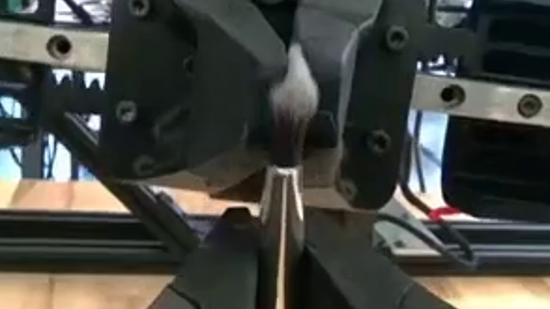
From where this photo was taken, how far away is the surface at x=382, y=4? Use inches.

5.5 inches

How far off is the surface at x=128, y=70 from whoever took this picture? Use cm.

13.7 centimeters

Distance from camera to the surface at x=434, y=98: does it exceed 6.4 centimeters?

yes

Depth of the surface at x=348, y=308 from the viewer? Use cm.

7.3 centimeters

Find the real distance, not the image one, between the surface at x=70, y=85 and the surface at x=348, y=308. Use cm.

11.0 centimeters

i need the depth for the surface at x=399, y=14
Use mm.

141 millimeters

